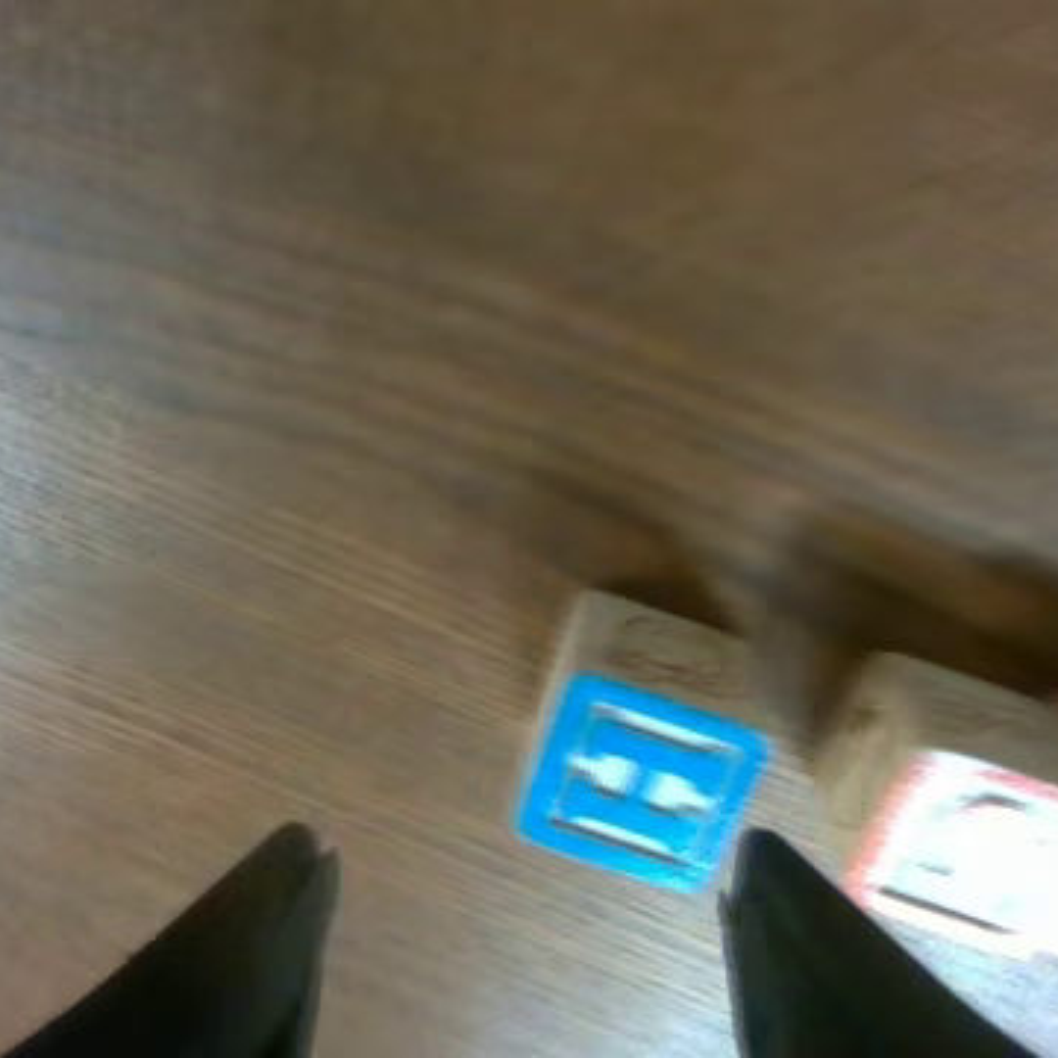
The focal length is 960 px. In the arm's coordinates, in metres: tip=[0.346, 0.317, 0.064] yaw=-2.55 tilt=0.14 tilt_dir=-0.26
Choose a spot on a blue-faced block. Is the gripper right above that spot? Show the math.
Blue-faced block: pixel (645, 774)
Spot straight below the gripper: (552, 678)
Error right in the image ≈ 0.014 m
Error up in the image ≈ -0.012 m
Image right, in the arm's axes = (cos(yaw), sin(yaw)) = (cos(-2.55), sin(-2.55)) = (-0.830, -0.558)
Image up, in the arm's axes = (-sin(yaw), cos(yaw)) = (0.558, -0.830)
Move = error right × image right + error up × image up = 0.014 × (-0.830, -0.558) + (-0.012) × (0.558, -0.830) = (-0.018, 0.002) m
Target = tip + move = (0.346, 0.317) + (-0.018, 0.002) = (0.328, 0.319) m
Length of the move = √((-0.018)² + 0.002²) = 0.018 m
Lined up (within 0.02 m)? 0.018 < 0.02, so yes
